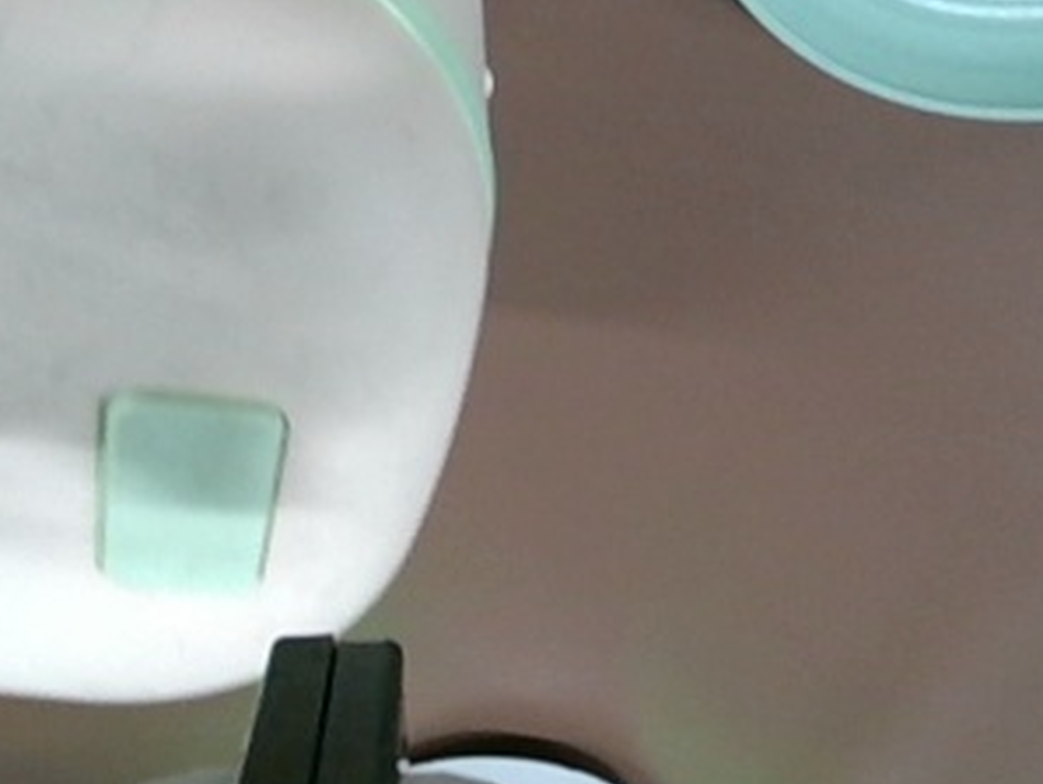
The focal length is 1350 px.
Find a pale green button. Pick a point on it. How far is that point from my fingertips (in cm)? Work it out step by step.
Where the fingertips would meet: pixel (347, 675), depth ≈ 15.5 cm
Pale green button: pixel (187, 463), depth ≈ 19.3 cm
Forward = object depth - fingertip depth = 19.3 - 15.5 = 3.8 cm
Right of the fingertips ≈ -2.5 cm
Down from the fingertips ≈ -1.7 cm
Straight-line distance = √(forward² + right² + down²) = √(3.8² + (-2.5)² + (-1.7)²) = 4.9 cm
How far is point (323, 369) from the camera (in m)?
0.184
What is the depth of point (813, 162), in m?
0.384
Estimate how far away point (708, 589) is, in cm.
51.7
